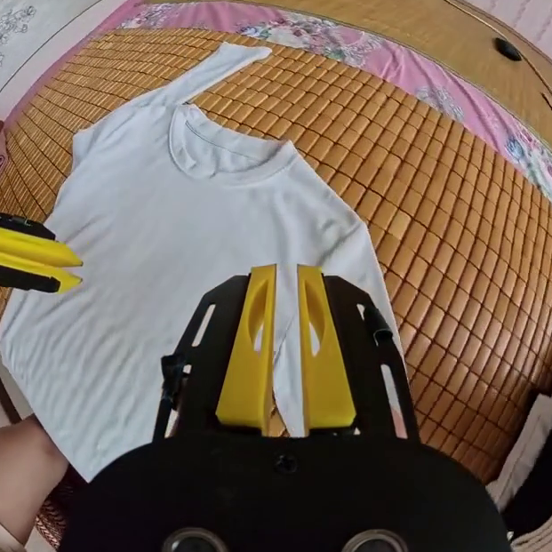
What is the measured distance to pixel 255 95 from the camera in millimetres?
299

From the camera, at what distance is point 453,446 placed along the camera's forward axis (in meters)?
0.202

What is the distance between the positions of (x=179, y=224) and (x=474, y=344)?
0.363 meters

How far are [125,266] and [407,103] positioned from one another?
0.446 metres

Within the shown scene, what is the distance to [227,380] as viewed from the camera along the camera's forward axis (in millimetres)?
68

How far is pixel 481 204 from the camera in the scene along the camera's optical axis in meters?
0.249

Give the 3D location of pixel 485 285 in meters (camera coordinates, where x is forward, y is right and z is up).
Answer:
(0.231, 0.248, -0.014)

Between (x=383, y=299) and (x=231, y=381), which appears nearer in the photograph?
(x=231, y=381)

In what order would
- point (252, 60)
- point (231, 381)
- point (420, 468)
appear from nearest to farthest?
point (420, 468) < point (231, 381) < point (252, 60)

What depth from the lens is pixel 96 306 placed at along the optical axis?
257 millimetres

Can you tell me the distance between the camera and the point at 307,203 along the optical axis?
0.259 m

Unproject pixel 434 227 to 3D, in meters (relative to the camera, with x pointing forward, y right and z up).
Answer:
(0.247, 0.181, 0.055)

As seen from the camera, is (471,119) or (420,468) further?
(471,119)

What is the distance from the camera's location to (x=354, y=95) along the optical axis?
28.9 centimetres

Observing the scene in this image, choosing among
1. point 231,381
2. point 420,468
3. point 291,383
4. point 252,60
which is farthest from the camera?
point 252,60

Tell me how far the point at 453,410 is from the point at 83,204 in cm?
53.4

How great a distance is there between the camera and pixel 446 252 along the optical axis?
241 mm

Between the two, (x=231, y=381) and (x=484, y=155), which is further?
(x=484, y=155)

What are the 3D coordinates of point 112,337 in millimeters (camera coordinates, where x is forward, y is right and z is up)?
(250, -190, -72)

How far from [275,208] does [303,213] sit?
0.031 m

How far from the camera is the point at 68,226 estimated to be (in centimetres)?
27.6

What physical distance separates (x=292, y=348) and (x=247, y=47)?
0.476 metres

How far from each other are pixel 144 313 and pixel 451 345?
1.106ft
